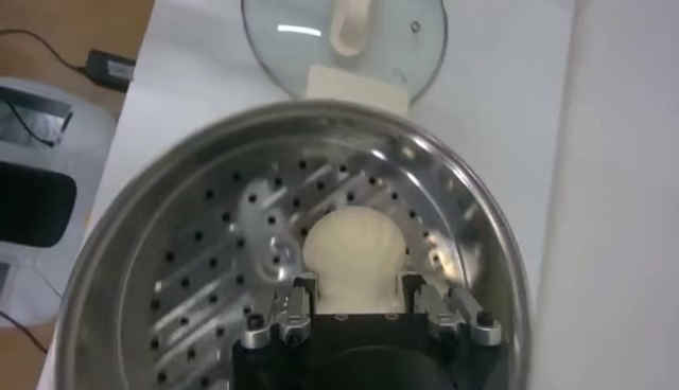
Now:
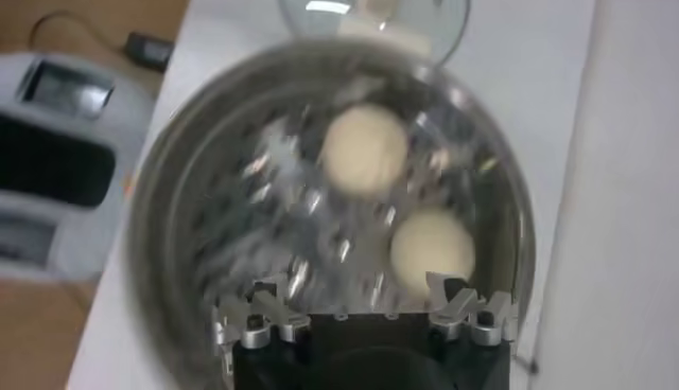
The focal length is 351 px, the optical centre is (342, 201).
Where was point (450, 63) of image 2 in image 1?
[430, 94]
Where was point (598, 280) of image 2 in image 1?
[590, 320]
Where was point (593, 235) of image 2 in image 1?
[583, 272]
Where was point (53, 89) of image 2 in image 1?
[5, 116]
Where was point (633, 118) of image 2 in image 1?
[618, 150]
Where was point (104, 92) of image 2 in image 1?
[62, 117]
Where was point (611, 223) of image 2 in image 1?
[601, 260]
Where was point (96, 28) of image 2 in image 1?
[52, 45]
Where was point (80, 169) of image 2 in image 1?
[34, 203]
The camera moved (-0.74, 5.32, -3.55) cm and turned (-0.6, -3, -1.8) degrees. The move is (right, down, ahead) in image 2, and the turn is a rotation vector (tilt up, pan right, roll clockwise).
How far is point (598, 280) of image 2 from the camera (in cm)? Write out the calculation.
In image 1: (590, 320)
Lens distortion: small
With the camera's turn undone = (590, 320) rotated by (0.6, 3, 1.8) degrees = (614, 329)
Parallax in y = 329 - 280 = 49 px
Pixels from centre = 329 - 201 = 128 px
Depth = (focal length * move down - pixels from centre * move ahead) / parallax = (351 * 5.32 - 128 * (-3.55)) / 49 = (1867.32 - (-454.4)) / 49 = 2321.72 / 49 = 47.4 cm
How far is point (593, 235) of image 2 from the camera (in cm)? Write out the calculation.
In image 1: (583, 272)
Lens distortion: small
With the camera's turn undone = (583, 272) rotated by (0.6, 3, 1.8) degrees = (608, 279)
Parallax in y = 279 - 235 = 44 px
Pixels from centre = 279 - 201 = 78 px
Depth = (focal length * move down - pixels from centre * move ahead) / parallax = (351 * 5.32 - 78 * (-3.55)) / 44 = (1867.32 - (-276.9)) / 44 = 2144.22 / 44 = 48.7 cm
